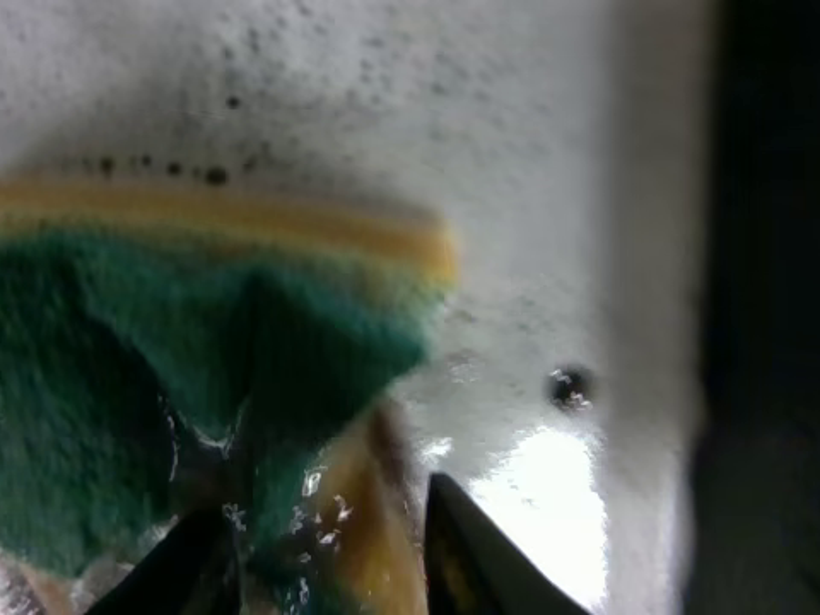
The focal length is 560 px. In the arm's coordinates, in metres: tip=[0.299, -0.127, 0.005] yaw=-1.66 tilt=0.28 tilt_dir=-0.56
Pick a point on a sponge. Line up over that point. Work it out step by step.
Sponge: at (130, 376)
Where the gripper would land: (332, 505)
Gap right in the picture ≈ -0.030 m
Gap up in the picture ≈ 0.026 m
Picture right, in the arm's axes = (cos(yaw), sin(yaw)) = (cos(-1.66), sin(-1.66)) = (-0.089, -0.996)
Picture up, in the arm's axes = (-sin(yaw), cos(yaw)) = (0.996, -0.089)
Move = gap right × picture right + gap up × picture up = -0.030 × (-0.089, -0.996) + 0.026 × (0.996, -0.089) = (0.029, 0.028) m
Target = tip + move = (0.299, -0.127) + (0.029, 0.028) = (0.328, -0.099) m
Distance to move = √(0.029² + 0.028²) = 0.040 m
Lined up already (within 0.02 m)? 0.040 ≥ 0.02, so no
